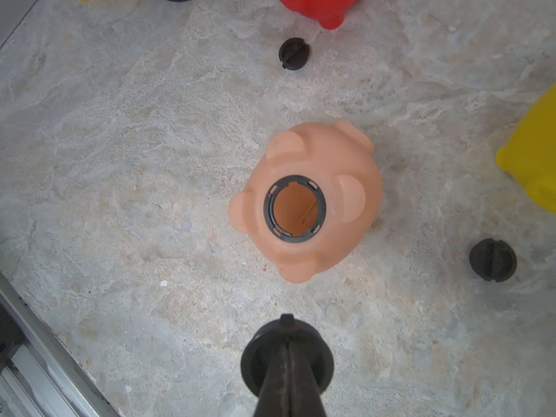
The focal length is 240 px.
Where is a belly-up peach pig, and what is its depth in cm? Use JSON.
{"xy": [360, 193], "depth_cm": 15.3}
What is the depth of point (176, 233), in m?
0.281
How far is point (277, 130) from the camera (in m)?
0.283
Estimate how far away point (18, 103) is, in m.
0.344
